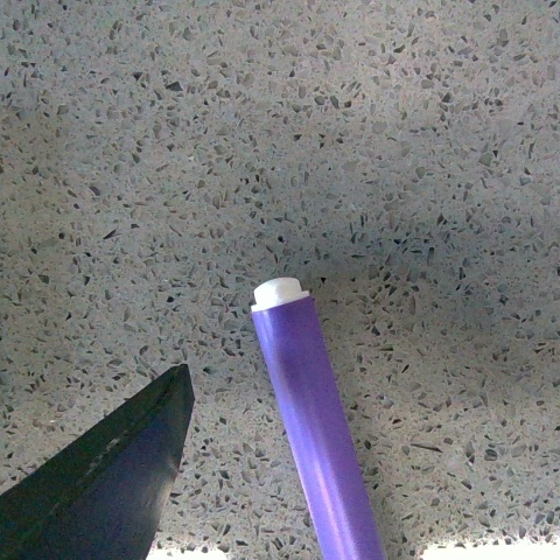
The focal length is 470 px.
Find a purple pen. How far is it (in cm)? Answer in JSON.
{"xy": [285, 320], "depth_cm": 11.4}
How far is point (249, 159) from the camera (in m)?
0.128
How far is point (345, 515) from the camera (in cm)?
11.5
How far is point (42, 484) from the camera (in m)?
0.064
